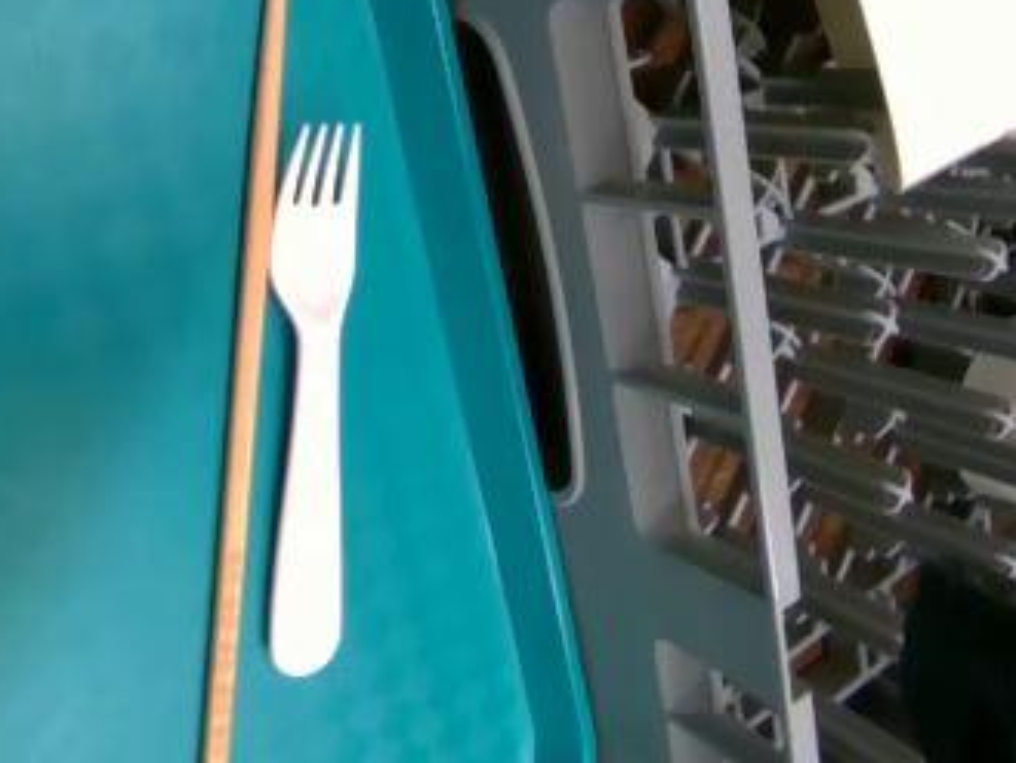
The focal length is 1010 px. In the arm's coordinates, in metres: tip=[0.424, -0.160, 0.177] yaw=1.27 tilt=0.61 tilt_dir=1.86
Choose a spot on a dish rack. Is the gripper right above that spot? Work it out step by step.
Dish rack: at (807, 291)
Going straight down, the gripper lands at: (60, 284)
Error right in the picture: about 0.195 m
Error up in the picture: about -0.007 m
Picture right, in the arm's axes = (cos(yaw), sin(yaw)) = (cos(1.27), sin(1.27)) = (0.296, 0.955)
Picture up, in the arm's axes = (-sin(yaw), cos(yaw)) = (-0.955, 0.296)
Move = error right * picture right + error up * picture up = 0.195 * (0.296, 0.955) + (-0.007) * (-0.955, 0.296) = (0.064, 0.184) m
Goal = tip + move = (0.424, -0.160) + (0.064, 0.184) = (0.488, 0.024) m
Distance to move = sqrt(0.064^2 + 0.184^2) = 0.195 m
Lined up (within 0.02 m)? 0.195 >= 0.02, so no
